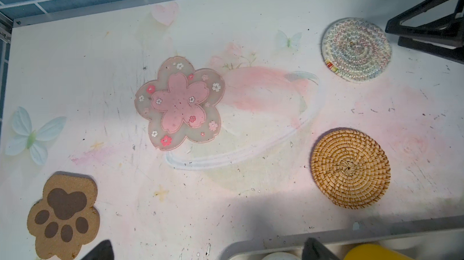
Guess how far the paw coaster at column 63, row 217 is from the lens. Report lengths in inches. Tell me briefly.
12.0 inches, roughly.
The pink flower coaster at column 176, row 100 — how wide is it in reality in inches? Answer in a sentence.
That'd be about 5.9 inches.
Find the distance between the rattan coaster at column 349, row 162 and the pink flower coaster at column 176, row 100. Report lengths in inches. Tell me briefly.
roughly 11.0 inches
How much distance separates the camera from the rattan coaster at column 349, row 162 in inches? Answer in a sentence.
The depth is 11.2 inches.
